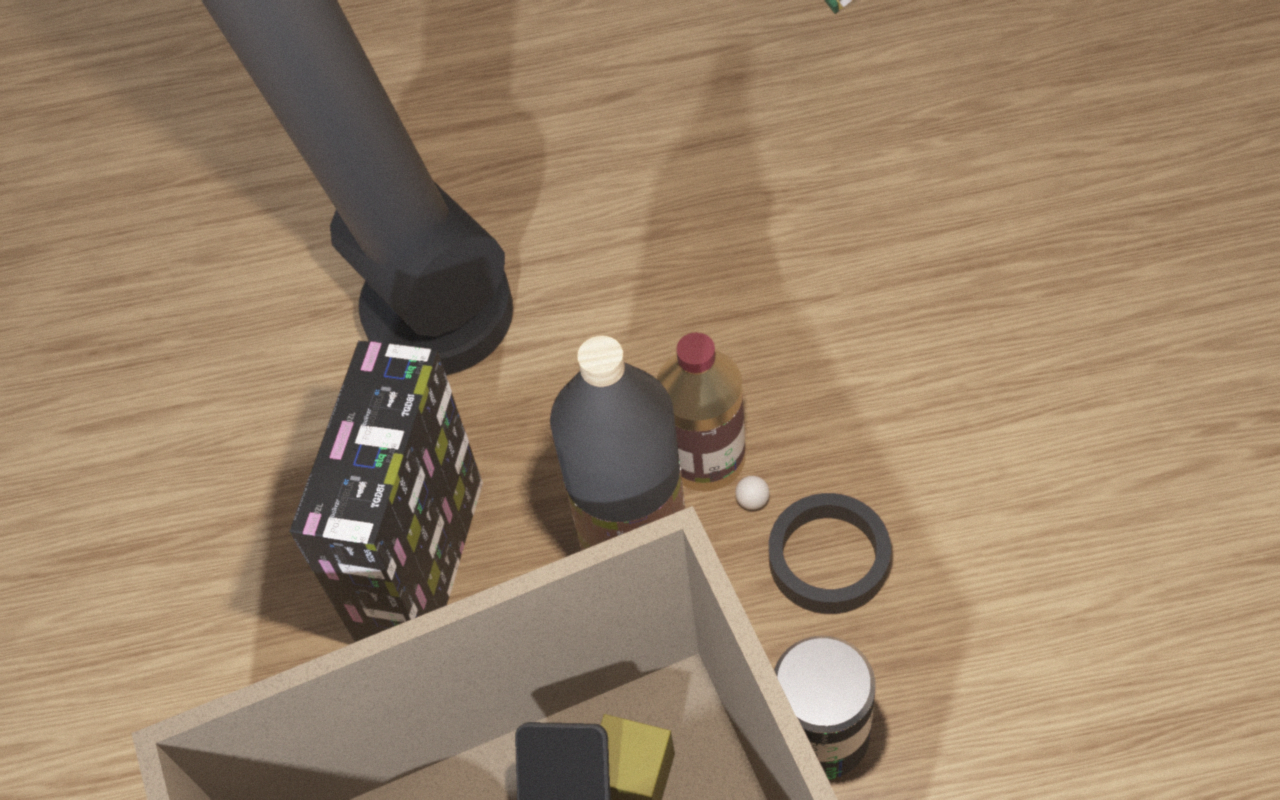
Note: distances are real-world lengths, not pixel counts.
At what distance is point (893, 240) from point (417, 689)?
0.636 meters

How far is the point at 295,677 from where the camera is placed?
1.033 metres

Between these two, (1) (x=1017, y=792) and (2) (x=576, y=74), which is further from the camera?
(2) (x=576, y=74)

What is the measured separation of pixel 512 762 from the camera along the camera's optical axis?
1.216 m

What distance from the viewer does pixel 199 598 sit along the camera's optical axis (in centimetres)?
131.8

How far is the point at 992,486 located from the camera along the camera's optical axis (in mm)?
1313

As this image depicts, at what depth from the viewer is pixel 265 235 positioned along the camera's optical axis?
4.998 ft

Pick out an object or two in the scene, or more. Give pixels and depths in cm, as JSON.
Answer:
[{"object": "box", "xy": [389, 491], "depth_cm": 111.7}, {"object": "block", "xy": [638, 759], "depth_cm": 115.5}]

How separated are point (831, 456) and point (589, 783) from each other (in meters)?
0.373

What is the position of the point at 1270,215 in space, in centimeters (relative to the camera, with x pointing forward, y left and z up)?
(143.7, -58.0, 17.0)

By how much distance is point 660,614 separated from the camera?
3.820 feet

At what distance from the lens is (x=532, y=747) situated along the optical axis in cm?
113.4

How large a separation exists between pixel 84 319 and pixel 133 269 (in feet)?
0.224

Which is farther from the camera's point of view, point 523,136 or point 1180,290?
point 523,136

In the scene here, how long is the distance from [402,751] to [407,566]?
0.140m

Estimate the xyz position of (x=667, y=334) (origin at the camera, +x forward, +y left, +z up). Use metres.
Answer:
(1.422, -0.025, 0.060)

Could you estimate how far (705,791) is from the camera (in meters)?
1.191

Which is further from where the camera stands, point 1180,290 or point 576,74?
point 576,74
